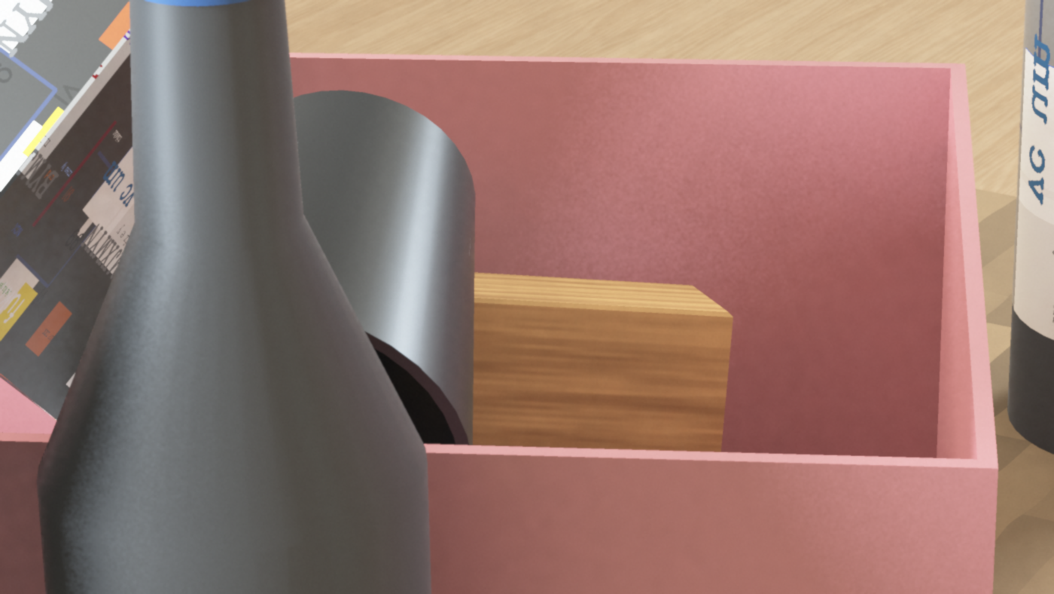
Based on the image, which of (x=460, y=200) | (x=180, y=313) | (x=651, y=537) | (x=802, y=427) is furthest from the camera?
(x=802, y=427)

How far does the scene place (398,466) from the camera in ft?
2.049

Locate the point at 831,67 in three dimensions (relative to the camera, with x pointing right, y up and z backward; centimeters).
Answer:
(8.4, 6.4, -90.8)

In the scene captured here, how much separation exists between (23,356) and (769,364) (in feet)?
0.743

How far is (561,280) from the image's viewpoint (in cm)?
84.1

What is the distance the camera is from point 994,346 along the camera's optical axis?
1.152 meters

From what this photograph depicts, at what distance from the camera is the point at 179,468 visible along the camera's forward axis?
605 millimetres

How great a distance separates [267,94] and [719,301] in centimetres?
35.6

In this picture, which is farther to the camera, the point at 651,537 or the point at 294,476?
the point at 651,537

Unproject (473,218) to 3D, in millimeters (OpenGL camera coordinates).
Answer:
(-13, 18, -774)

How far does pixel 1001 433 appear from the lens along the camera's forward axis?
1.085 metres

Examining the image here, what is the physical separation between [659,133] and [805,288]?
6.2 centimetres

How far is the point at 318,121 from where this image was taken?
29.84 inches

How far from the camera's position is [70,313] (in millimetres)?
844

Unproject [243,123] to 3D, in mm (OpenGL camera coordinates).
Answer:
(-52, 32, -598)

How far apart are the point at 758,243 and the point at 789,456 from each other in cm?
25.9

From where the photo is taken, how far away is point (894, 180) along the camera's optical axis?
0.919 metres

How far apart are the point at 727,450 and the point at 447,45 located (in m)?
3.468

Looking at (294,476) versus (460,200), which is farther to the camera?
(460,200)

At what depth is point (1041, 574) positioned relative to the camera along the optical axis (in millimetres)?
993

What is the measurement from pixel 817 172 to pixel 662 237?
0.158ft

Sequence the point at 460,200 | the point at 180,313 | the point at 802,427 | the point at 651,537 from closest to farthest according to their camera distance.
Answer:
1. the point at 180,313
2. the point at 651,537
3. the point at 460,200
4. the point at 802,427

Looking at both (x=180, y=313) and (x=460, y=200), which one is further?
(x=460, y=200)
